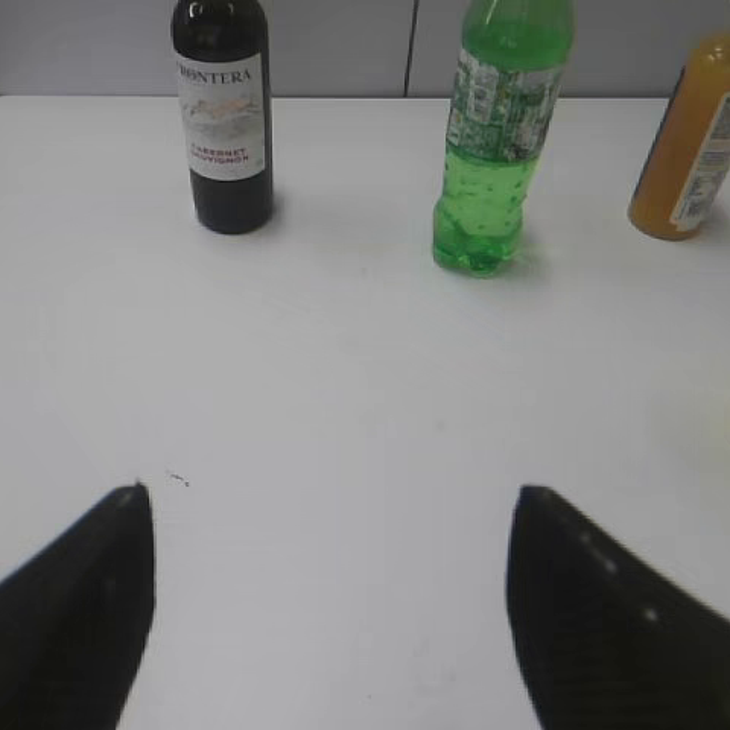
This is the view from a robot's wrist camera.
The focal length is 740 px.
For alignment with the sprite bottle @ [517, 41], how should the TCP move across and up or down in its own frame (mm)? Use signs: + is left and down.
[-104, -83]
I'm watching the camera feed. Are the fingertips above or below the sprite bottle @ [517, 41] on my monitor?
below
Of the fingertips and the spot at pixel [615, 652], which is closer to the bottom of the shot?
the spot at pixel [615, 652]
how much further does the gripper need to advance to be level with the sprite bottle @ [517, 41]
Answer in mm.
333
